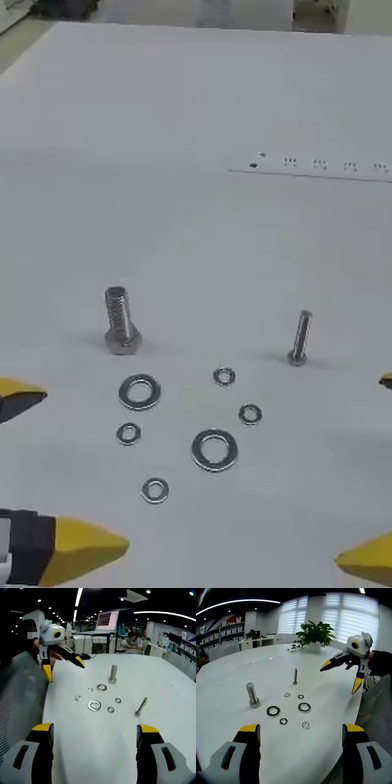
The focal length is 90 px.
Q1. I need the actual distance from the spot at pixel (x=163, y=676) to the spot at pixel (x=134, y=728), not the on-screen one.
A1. 0.419 metres

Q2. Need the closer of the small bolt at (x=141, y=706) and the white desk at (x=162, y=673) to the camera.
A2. the small bolt

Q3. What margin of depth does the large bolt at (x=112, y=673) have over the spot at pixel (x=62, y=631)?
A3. 0.099 metres

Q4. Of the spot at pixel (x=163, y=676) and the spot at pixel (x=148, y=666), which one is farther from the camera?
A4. the spot at pixel (x=148, y=666)

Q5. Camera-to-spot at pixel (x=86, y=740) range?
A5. 0.152 metres

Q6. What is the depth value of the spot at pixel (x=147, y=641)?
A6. 1.950 metres

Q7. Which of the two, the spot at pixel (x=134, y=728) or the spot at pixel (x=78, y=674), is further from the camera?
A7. the spot at pixel (x=78, y=674)

